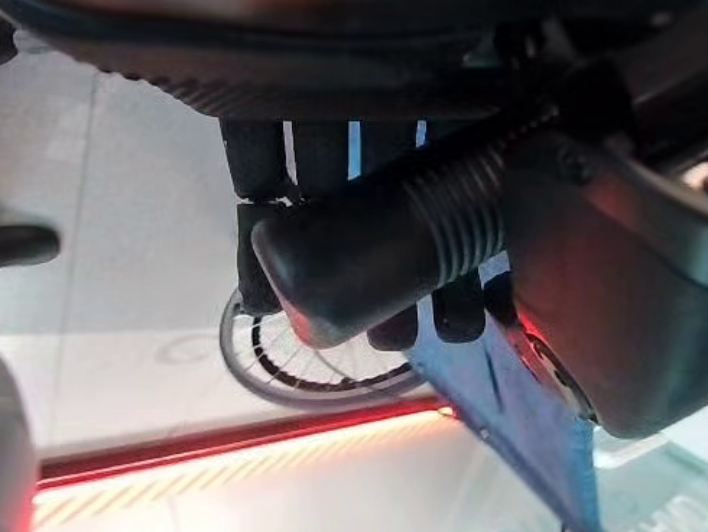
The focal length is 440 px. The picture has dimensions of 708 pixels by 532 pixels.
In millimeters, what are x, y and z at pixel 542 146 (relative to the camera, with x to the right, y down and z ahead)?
(26, -17, 61)

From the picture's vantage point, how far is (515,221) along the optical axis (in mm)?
72

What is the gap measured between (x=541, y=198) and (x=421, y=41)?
2.8cm

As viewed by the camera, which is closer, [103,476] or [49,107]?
[49,107]

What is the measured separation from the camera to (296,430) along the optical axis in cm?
125.4

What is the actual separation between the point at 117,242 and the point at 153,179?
13.0 centimetres

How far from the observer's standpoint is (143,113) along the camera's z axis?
29.27 inches

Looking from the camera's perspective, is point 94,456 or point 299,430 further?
point 299,430

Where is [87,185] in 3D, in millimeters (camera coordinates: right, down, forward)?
(-441, -133, 741)

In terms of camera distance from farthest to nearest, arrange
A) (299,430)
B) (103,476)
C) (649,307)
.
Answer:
(299,430), (103,476), (649,307)

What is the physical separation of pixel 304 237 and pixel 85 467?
1.08m

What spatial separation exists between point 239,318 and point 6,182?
15.66 inches

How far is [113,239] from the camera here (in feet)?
2.62

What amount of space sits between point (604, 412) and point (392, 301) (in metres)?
0.04

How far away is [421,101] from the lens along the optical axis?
7.0cm

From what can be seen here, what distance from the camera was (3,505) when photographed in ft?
0.91

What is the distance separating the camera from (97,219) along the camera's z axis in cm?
77.2

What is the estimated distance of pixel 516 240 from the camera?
7.4 cm

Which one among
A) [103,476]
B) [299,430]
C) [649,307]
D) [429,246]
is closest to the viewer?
[649,307]

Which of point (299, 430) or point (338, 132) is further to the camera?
point (299, 430)

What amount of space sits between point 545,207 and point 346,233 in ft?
0.10

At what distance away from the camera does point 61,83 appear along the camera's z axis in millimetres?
663

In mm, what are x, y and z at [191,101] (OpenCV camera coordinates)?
(-25, -26, 70)
